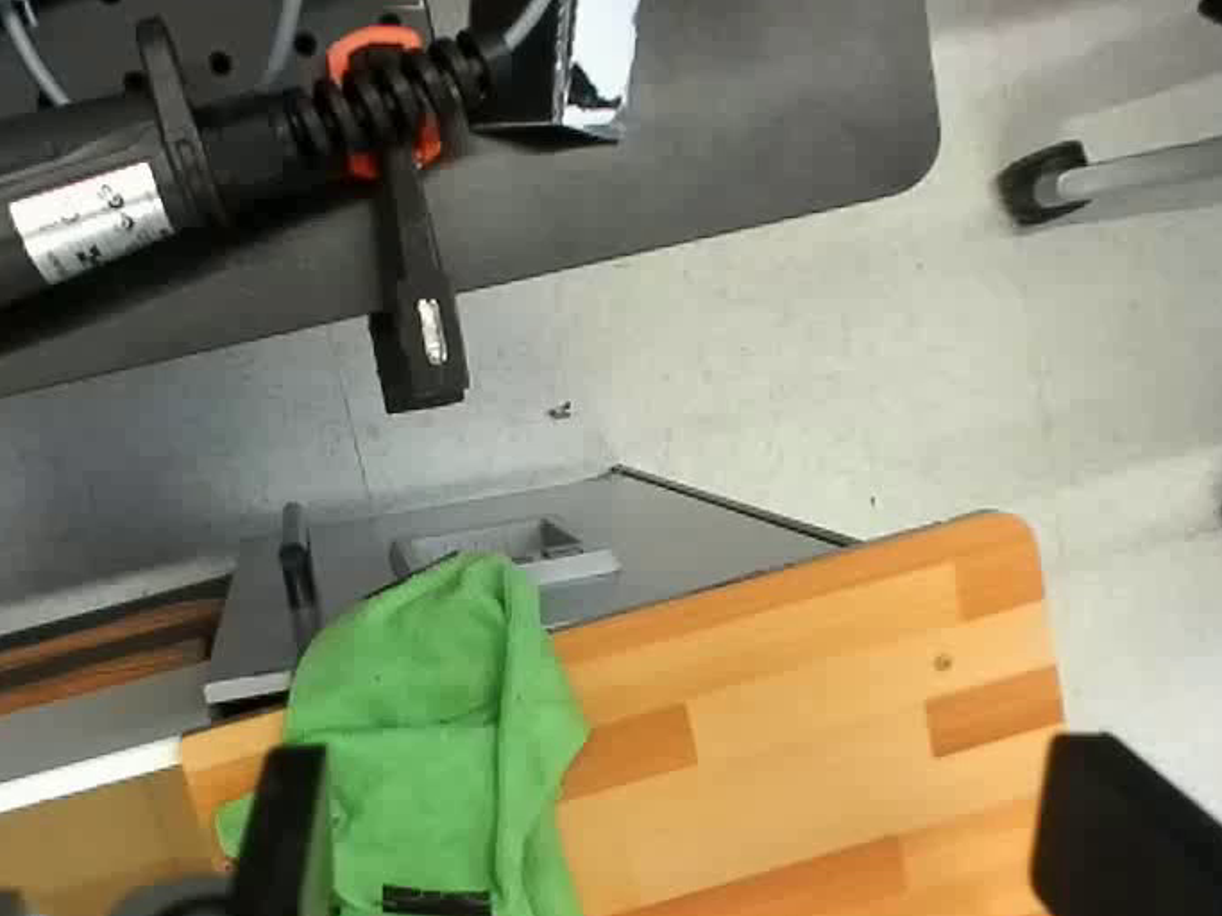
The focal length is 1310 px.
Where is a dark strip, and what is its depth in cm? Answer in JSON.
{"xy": [439, 902], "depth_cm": 56.2}
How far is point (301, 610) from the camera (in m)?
0.70
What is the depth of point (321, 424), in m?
1.09
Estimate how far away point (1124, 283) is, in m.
1.13
